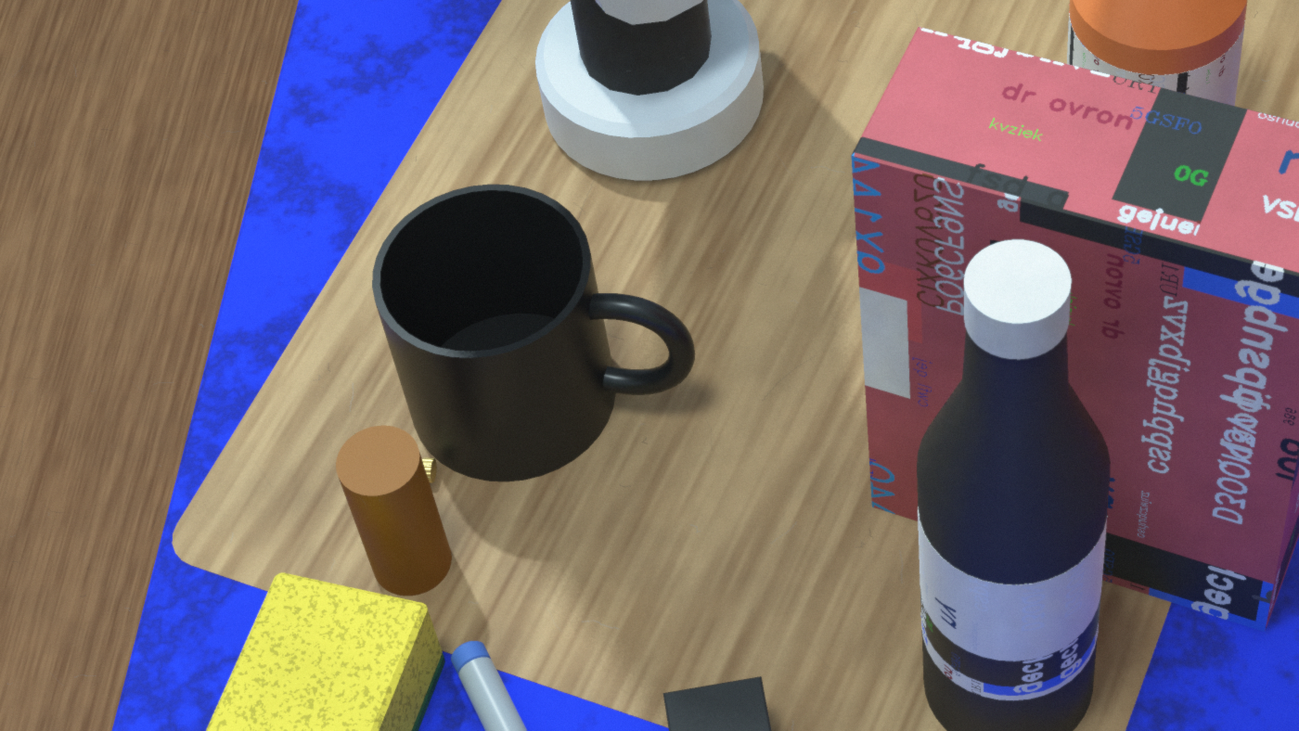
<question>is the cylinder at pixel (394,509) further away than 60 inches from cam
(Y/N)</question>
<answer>N</answer>
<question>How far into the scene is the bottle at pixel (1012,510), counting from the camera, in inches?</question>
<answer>about 29.8 inches</answer>
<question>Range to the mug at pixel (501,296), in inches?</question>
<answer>about 39.4 inches</answer>
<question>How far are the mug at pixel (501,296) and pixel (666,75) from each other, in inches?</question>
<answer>about 4.5 inches</answer>
